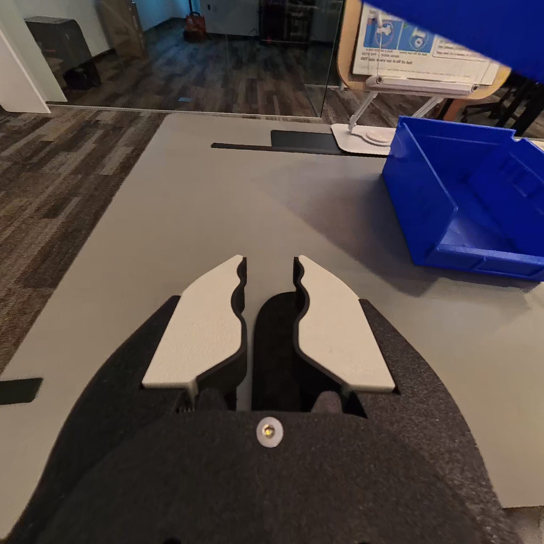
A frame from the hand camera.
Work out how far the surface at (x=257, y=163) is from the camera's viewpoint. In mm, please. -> The camera is 479 mm from the surface at (x=257, y=163).
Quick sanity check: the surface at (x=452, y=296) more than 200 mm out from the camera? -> yes
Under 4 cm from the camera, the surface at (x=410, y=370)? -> no
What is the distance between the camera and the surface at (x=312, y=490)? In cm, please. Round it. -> 4 cm or so.
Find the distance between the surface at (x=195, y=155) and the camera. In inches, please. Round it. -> Maybe 19 in.
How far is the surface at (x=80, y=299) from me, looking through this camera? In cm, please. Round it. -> I'd say 26 cm.
